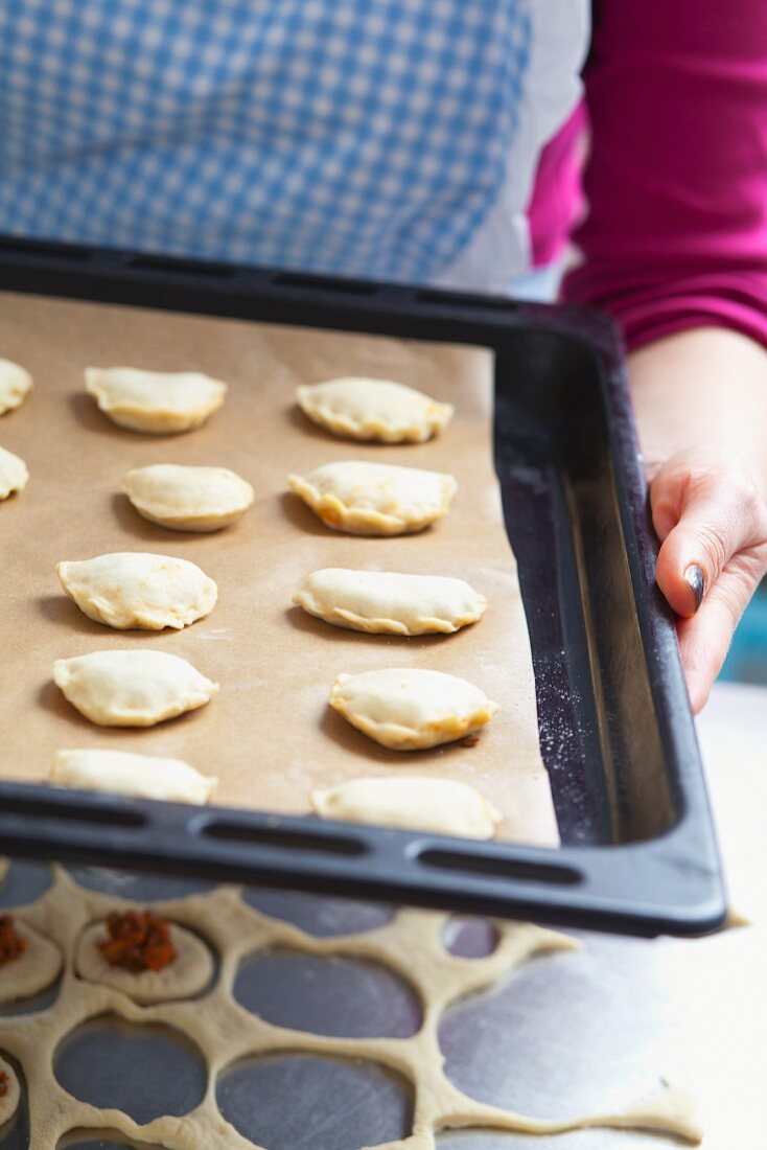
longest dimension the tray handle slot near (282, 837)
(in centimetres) 6
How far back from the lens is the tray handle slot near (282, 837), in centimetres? 69
